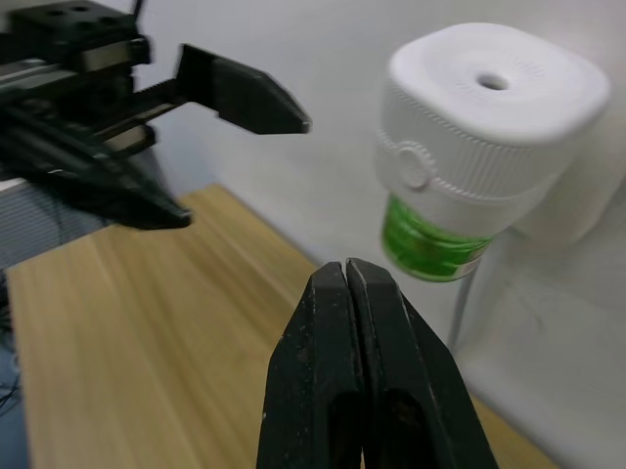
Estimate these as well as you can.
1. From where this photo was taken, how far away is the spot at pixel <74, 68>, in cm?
15 cm
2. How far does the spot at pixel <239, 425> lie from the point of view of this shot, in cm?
32 cm
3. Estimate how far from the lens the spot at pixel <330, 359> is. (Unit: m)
0.06 m
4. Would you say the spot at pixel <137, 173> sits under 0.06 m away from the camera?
No
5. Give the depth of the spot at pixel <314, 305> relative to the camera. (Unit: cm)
7 cm
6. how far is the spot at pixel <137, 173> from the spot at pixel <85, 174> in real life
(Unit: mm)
16 mm
